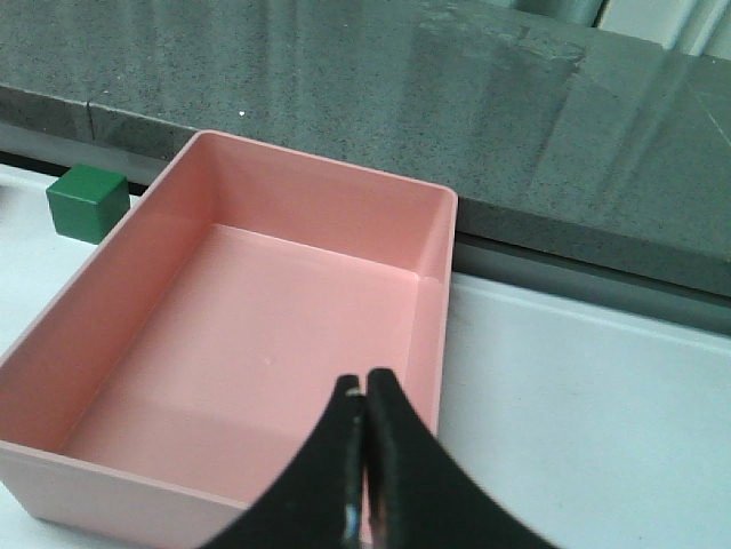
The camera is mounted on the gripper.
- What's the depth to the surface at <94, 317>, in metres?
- around 0.381 m
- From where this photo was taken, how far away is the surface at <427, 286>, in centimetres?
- around 49.2 cm
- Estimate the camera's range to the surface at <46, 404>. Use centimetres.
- around 34.8 cm
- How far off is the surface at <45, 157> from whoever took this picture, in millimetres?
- around 575 mm
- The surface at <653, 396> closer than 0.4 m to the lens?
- nope
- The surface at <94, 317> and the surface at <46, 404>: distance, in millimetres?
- around 62 mm
